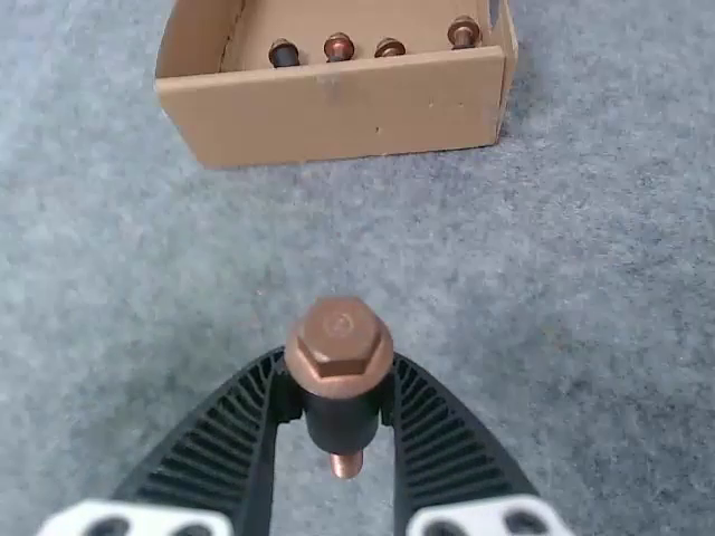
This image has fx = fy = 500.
Q1. Is the dark cylindrical sleeve at (336, 419) set back farther from the camera than the spot at (504, 203)?
A1. no

Q2. Taking depth into account, what's the distance between the dark cylindrical sleeve at (336, 419) and the copper-coloured bolt at (339, 341)? (Unit: centimeters) Roughly is fine. Number only.
A2. 2

Q3. Distance of the copper-coloured bolt at (339, 341) from the lens? (Unit: centimeters) Roughly is fine. Number only.
A3. 11

Q4. The spot at (165, 519) is how far from the spot at (539, 355)? (Unit: centimeters) Roughly is fine. Number only.
A4. 20

Q5. Find the depth of the spot at (539, 355). (Unit: centimeters) Roughly is fine. Number only.
A5. 24

